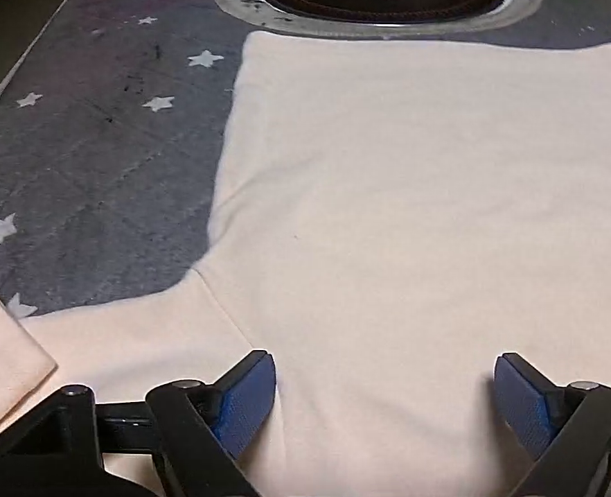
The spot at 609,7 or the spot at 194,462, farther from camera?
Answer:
The spot at 609,7
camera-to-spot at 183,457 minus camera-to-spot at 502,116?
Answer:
-188 mm
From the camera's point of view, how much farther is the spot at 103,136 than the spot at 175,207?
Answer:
49 mm
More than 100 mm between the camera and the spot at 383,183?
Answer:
Yes
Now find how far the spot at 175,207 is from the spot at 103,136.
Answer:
91 mm
